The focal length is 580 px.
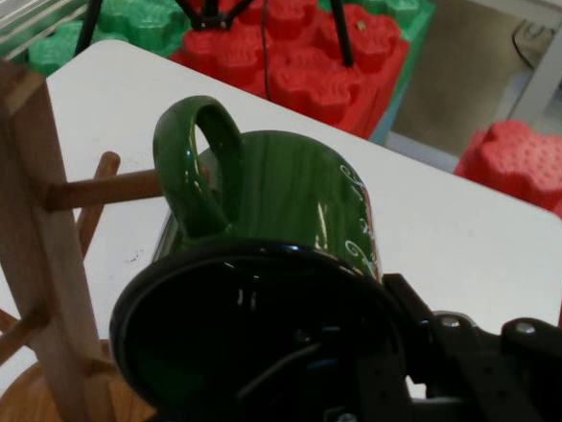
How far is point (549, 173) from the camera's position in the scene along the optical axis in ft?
2.477

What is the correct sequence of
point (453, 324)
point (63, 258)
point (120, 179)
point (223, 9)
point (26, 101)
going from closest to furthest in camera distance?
point (453, 324), point (26, 101), point (120, 179), point (63, 258), point (223, 9)

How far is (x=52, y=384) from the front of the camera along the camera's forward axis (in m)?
0.323

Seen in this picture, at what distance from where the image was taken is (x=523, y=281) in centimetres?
57.5

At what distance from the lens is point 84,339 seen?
29.5cm

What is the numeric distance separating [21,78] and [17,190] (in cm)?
4.1

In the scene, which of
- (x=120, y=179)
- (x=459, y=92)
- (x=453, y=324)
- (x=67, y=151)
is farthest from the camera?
(x=459, y=92)

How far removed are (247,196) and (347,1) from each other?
971 millimetres

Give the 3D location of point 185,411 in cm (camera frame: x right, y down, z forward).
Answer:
(-1.9, 3.9, 11.4)

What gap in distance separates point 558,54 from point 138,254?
0.916 meters

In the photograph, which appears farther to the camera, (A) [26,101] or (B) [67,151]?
(B) [67,151]

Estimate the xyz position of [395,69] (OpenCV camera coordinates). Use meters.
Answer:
(0.193, -0.239, 0.980)

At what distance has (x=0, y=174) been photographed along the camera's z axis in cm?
19.2

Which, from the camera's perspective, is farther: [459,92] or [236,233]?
[459,92]

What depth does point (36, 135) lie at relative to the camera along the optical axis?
0.614 ft

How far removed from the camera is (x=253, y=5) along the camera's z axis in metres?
0.917

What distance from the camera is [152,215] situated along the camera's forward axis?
565 millimetres

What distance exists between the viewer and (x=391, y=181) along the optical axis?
0.647 meters

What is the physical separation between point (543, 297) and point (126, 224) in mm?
405

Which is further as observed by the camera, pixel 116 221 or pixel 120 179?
pixel 116 221

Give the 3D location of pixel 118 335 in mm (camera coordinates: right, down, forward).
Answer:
(-43, 33, 154)

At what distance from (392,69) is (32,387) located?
74.7 centimetres

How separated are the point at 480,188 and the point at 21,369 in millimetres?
497
